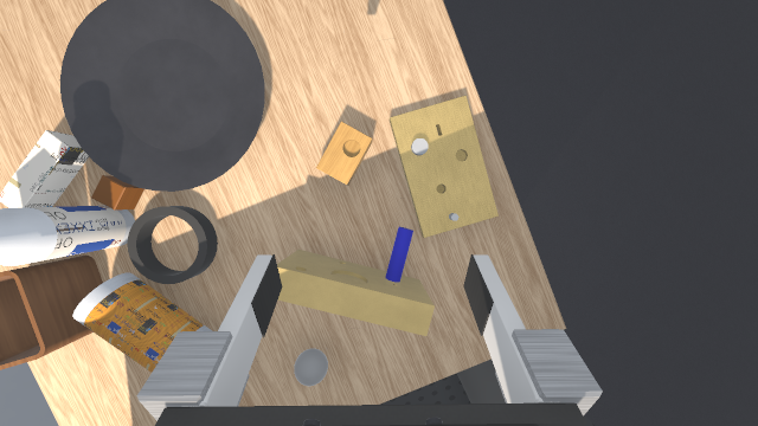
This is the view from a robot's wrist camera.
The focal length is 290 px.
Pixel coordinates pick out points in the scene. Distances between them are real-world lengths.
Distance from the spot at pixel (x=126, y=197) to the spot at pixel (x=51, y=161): 0.09 m
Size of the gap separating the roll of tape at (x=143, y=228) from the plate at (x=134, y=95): 0.02 m
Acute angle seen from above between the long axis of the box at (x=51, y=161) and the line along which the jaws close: 52°
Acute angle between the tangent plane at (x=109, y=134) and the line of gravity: 71°
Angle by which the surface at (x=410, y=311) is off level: 0°
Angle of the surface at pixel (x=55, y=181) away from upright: 0°
